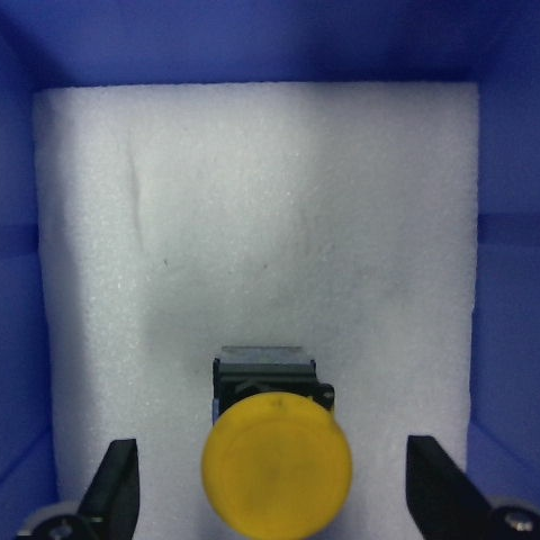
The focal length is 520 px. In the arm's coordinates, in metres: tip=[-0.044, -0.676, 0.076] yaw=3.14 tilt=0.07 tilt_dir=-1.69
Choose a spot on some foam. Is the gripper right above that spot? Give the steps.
Foam: pixel (217, 214)
Going straight down, the gripper lands at: (269, 459)
Offset right in the image ≈ -0.015 m
Offset up in the image ≈ 0.078 m
Image right, in the arm's axes = (cos(yaw), sin(yaw)) = (cos(3.14), sin(3.14)) = (-1.000, 0.002)
Image up, in the arm's axes = (-sin(yaw), cos(yaw)) = (-0.002, -1.000)
Move = offset right · image right + offset up · image up = -0.015 · (-1.000, 0.002) + 0.078 · (-0.002, -1.000) = (0.015, -0.078) m
New position = tip + move = (-0.044, -0.676) + (0.015, -0.078) = (-0.029, -0.754) m
Distance to move = √(0.015² + (-0.078)²) = 0.079 m
Lined up (within 0.02 m)? 0.079 ≥ 0.02, so no
